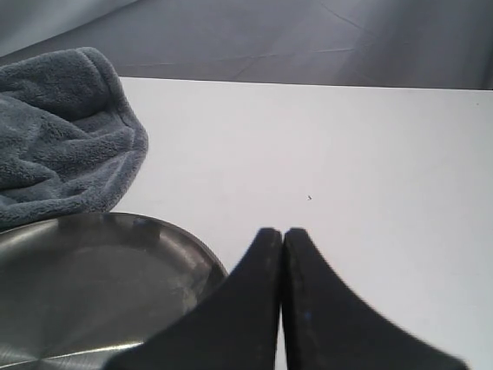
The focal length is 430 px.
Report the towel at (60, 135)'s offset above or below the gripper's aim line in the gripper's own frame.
You'd move 58 millimeters down.
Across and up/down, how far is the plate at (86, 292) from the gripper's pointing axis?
Shift 137 millimeters left and 124 millimeters down.
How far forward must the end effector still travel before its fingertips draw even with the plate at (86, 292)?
That'd be 160 millimeters.
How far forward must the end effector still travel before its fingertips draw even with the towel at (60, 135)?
That'd be 333 millimeters.
